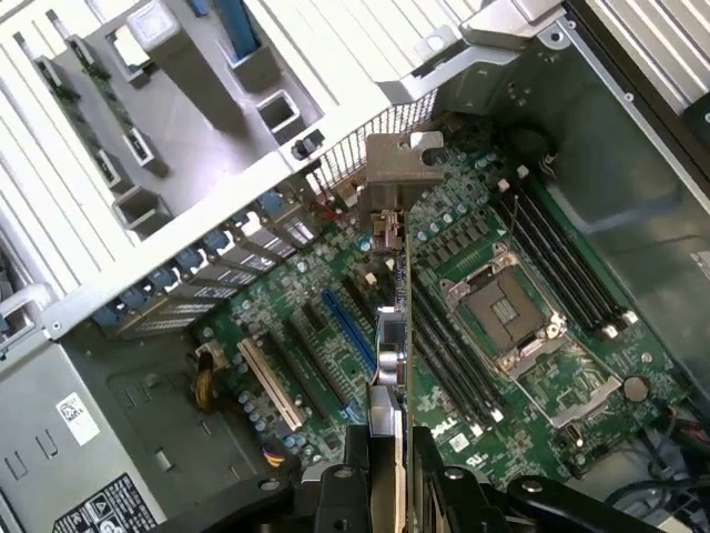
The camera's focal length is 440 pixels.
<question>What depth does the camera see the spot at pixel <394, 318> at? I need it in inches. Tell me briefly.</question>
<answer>Roughly 5.6 inches.</answer>
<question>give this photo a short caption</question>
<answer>gripper holding a card over an open computer</answer>
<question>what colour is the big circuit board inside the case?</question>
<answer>green</answer>
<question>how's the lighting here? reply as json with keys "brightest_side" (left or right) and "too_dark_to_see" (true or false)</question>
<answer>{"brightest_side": "left", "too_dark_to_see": false}</answer>
